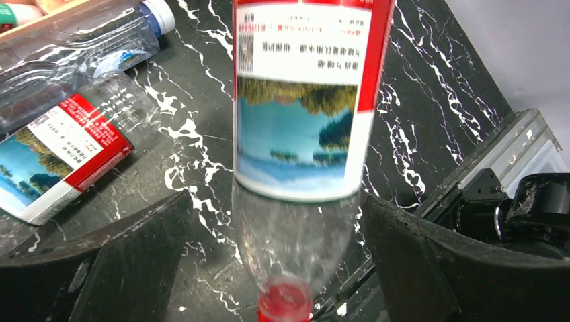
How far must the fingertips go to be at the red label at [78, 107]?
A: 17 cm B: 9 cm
A
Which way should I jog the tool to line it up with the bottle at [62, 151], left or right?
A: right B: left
B
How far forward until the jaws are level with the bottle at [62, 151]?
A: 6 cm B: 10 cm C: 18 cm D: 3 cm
A
